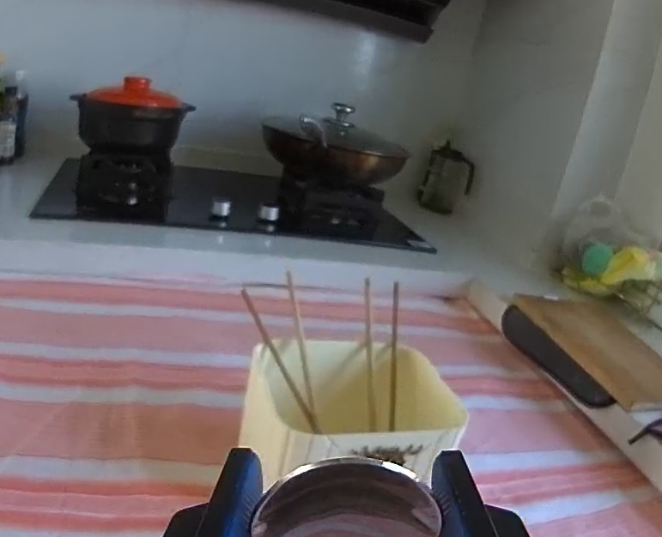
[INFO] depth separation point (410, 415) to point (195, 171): 718 mm
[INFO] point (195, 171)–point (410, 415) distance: 890 mm
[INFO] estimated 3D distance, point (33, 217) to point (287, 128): 501 mm
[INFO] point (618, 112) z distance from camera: 1033 mm
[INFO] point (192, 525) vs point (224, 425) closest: point (192, 525)
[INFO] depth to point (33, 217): 759 mm
